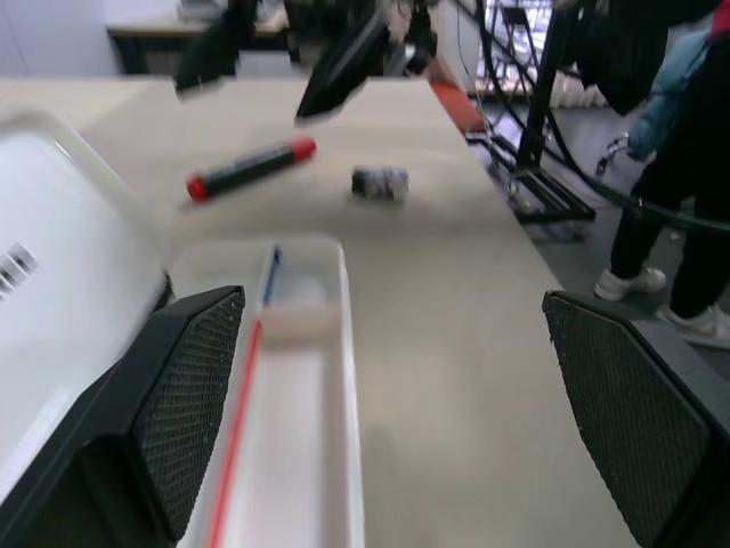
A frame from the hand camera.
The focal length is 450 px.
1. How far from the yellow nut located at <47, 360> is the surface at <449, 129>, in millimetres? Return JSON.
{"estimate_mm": null}
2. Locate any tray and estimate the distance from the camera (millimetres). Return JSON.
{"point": [299, 446], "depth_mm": 157}
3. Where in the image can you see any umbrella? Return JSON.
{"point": null}
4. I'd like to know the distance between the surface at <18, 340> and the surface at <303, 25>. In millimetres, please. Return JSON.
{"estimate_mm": 211}
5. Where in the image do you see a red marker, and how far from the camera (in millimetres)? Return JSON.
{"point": [253, 169], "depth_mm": 350}
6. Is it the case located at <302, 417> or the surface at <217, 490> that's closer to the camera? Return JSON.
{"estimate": "surface at <217, 490>"}
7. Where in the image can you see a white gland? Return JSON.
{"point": null}
